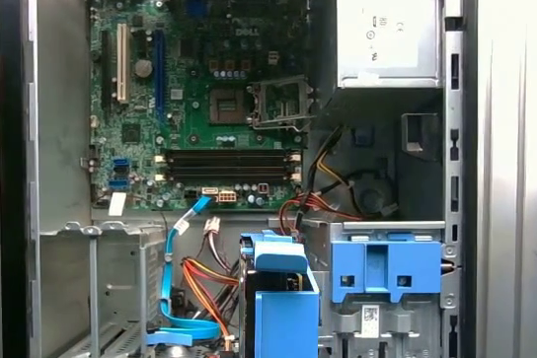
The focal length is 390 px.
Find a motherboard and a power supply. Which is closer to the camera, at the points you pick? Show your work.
Motherboard: at (206, 95), depth ≈ 44.0 cm
Power supply: at (389, 32), depth ≈ 29.9 cm
Compare the depths: 29.9 < 44.0
Answer: power supply
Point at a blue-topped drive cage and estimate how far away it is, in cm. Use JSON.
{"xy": [385, 272], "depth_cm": 29.3}
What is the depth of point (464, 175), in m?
0.289
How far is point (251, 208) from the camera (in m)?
0.443
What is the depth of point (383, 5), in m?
0.299
